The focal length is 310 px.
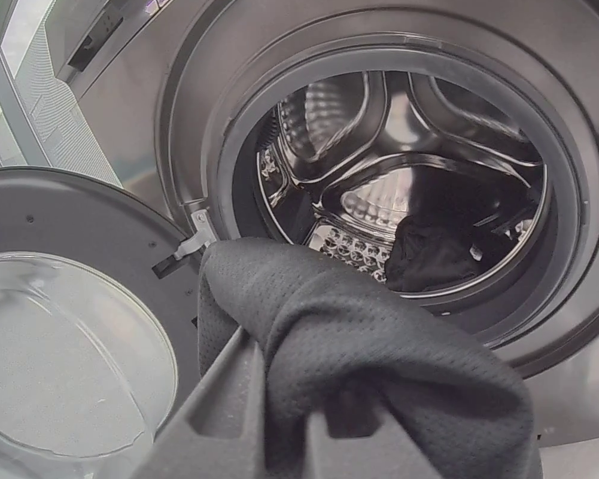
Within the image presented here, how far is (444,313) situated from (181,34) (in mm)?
388

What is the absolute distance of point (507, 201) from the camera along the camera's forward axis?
0.472 meters

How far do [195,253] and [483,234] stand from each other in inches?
16.03

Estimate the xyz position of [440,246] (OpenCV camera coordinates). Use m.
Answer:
(0.197, 0.016, 0.426)

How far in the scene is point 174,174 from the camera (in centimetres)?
31.4

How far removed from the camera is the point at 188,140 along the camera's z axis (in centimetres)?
27.5

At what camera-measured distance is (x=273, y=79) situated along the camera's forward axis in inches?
7.91

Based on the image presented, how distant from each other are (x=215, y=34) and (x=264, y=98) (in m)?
0.064

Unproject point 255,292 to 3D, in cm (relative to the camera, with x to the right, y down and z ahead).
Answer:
(-1.2, 1.5, 8.7)

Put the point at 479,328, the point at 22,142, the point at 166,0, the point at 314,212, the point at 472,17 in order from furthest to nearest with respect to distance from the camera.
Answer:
the point at 22,142
the point at 314,212
the point at 479,328
the point at 166,0
the point at 472,17

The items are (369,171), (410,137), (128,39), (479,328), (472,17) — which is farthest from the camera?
(369,171)

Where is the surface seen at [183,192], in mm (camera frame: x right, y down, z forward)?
(-128, -48, 328)

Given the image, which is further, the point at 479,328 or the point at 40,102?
the point at 40,102

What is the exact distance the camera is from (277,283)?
0.280 ft

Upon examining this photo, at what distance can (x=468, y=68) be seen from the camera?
15.0cm

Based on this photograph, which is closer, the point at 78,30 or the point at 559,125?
the point at 559,125

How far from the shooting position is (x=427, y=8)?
14.0cm

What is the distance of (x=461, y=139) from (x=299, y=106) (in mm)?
278

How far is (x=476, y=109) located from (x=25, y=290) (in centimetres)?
61.0

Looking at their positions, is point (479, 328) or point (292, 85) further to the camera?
point (479, 328)

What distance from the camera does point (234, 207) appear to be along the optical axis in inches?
11.90

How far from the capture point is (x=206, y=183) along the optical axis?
0.302 meters
